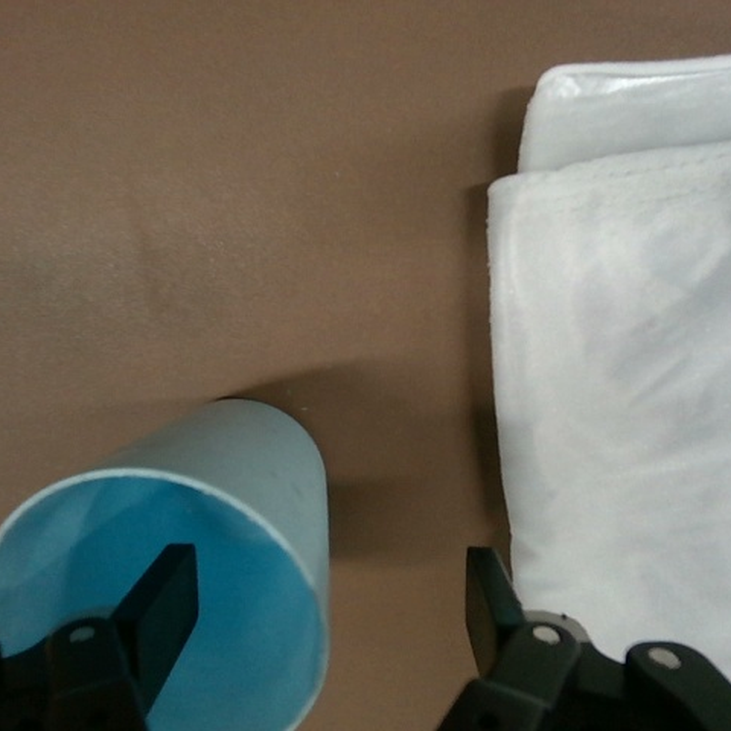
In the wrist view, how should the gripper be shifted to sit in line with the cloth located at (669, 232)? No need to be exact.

Needs 10 centimeters to the right and 10 centimeters up to point at the cloth.

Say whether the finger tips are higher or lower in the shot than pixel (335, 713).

In the shot, the finger tips appear higher than pixel (335, 713).

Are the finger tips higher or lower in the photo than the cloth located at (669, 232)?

The finger tips are lower in the photo.

